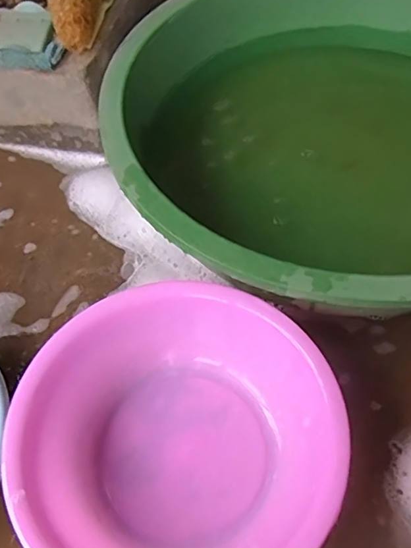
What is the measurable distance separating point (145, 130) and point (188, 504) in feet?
2.056

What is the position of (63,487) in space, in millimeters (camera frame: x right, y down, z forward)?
(-167, 250, 595)

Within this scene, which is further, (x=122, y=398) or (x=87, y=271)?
(x=87, y=271)

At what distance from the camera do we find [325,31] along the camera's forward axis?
1040 millimetres

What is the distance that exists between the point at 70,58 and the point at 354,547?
2.724 feet

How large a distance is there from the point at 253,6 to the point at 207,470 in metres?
0.843

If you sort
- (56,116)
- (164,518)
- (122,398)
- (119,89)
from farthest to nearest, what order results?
1. (56,116)
2. (119,89)
3. (122,398)
4. (164,518)

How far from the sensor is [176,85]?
0.992m

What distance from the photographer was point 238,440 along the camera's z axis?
68.7cm

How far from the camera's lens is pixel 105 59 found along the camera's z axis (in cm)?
90.6

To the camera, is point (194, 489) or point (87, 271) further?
point (87, 271)

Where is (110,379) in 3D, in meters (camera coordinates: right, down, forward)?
(-0.133, 0.148, 0.718)

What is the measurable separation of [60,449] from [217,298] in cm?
27.1

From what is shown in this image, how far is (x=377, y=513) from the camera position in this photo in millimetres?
630

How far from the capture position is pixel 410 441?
67.6 centimetres

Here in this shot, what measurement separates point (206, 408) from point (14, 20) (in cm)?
71.4

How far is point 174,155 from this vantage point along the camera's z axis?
97.0 centimetres

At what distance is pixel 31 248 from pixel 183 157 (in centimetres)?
32.2

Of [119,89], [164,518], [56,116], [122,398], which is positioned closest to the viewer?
[164,518]

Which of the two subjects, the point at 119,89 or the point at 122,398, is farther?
the point at 119,89

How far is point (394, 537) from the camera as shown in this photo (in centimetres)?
61.4

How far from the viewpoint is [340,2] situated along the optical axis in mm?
1009

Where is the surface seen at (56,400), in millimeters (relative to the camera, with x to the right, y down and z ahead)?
(-189, 161, 648)
